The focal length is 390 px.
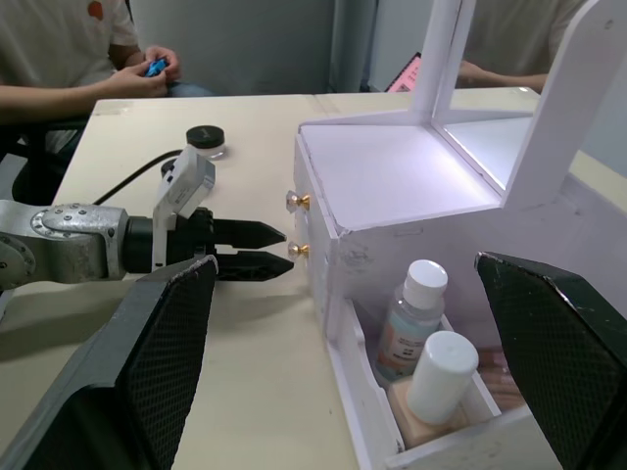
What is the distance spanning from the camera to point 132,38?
103.1 cm

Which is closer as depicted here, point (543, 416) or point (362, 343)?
point (543, 416)

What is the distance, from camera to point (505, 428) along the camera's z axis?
0.580ft

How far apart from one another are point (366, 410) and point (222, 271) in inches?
6.18

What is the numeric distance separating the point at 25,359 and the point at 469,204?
340 millimetres

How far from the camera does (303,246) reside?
33.8cm

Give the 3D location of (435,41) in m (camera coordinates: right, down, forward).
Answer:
(0.104, -0.163, 0.327)

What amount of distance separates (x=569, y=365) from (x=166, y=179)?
0.893ft

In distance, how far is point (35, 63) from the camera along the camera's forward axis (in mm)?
853

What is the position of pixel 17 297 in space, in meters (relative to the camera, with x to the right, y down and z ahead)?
(-0.255, 0.057, 0.324)

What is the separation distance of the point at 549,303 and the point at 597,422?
2.1cm

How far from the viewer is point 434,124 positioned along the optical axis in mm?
364

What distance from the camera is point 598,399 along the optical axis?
0.203 feet

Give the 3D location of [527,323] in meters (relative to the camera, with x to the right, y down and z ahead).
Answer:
(0.046, 0.020, 0.082)

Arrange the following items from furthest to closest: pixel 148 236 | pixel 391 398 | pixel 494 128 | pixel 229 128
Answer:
pixel 229 128 → pixel 494 128 → pixel 148 236 → pixel 391 398

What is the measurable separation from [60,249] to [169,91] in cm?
73.3

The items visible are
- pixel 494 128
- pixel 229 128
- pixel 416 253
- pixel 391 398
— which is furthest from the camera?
pixel 229 128

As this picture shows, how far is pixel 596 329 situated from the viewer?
64 mm

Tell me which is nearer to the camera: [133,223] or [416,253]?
[416,253]

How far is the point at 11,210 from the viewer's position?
0.281m

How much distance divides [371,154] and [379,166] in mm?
22

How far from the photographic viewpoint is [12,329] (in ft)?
0.982

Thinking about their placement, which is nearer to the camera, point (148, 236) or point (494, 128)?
point (148, 236)
